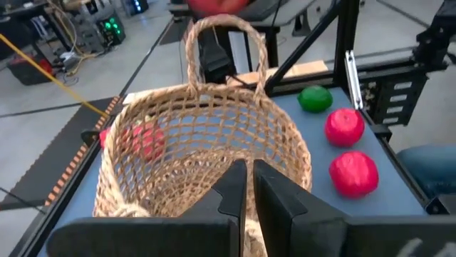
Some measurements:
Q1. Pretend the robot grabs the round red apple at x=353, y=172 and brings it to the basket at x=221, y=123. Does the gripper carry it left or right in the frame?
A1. Left

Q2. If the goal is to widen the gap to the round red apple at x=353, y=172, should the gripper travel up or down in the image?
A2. Up

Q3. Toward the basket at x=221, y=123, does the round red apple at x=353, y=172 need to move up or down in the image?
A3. Up

